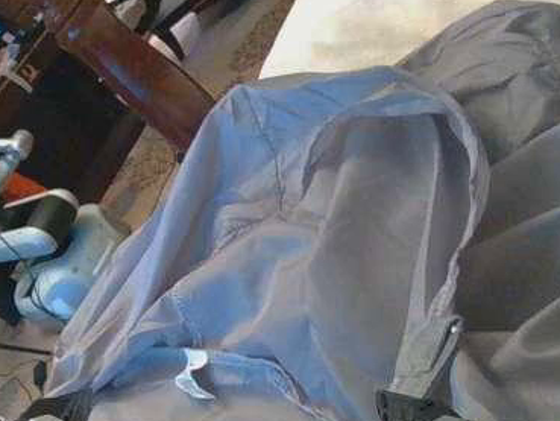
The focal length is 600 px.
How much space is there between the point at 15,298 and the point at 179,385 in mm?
2377

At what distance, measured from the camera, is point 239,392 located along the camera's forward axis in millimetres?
368

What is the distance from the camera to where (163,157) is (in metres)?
3.02

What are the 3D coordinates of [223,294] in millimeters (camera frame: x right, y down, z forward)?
(-37, 55, 385)

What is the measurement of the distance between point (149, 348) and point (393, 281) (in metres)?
0.18

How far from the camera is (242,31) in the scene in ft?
11.34

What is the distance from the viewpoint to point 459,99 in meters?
0.35

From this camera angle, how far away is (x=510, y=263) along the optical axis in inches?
11.19

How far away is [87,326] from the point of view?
512 mm

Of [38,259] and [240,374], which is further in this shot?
[38,259]

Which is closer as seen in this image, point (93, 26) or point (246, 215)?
point (246, 215)

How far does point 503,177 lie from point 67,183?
3.17 meters

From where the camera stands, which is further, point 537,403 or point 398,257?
point 398,257

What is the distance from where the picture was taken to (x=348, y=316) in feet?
1.05

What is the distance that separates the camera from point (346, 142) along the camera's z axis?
37.5cm

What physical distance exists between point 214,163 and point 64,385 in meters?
0.21

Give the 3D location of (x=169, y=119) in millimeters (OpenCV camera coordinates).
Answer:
(-169, -137, 900)

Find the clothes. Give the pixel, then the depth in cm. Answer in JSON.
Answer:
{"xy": [336, 245], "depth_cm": 33.5}
